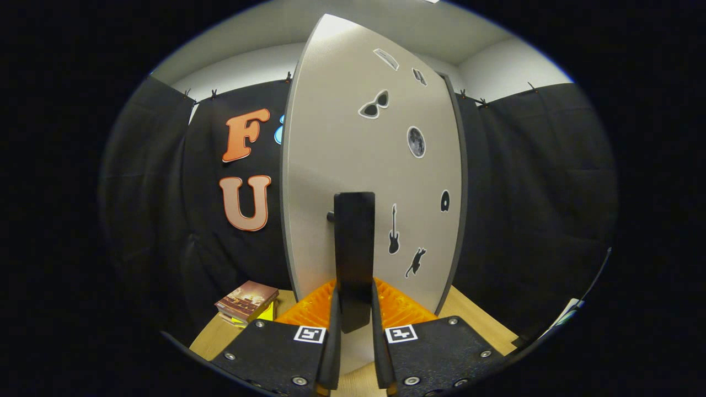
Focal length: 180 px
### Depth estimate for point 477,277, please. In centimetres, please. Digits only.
88.2

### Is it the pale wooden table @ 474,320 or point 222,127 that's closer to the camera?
pale wooden table @ 474,320

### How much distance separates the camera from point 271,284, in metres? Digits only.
0.745

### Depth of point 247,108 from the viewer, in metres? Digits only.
0.692

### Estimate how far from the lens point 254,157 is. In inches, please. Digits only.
27.7

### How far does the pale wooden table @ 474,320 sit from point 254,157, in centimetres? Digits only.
119.6

